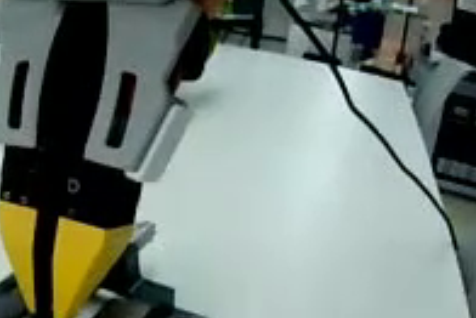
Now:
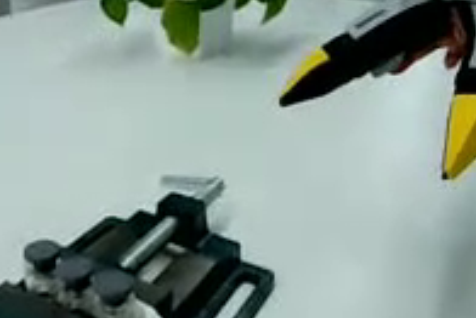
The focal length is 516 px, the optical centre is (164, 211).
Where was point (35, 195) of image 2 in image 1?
out of view
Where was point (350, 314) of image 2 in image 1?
out of view
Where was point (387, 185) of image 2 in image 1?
[317, 233]
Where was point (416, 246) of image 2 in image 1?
[352, 292]
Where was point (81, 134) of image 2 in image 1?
hidden
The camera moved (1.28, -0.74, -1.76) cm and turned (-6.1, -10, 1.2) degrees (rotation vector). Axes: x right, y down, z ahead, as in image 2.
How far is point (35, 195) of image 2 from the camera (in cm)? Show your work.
In image 1: out of view, so can't triangulate
Estimated depth ≈ 43.4 cm
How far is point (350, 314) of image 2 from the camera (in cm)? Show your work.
In image 1: out of view, so can't triangulate
Estimated depth ≈ 30.6 cm
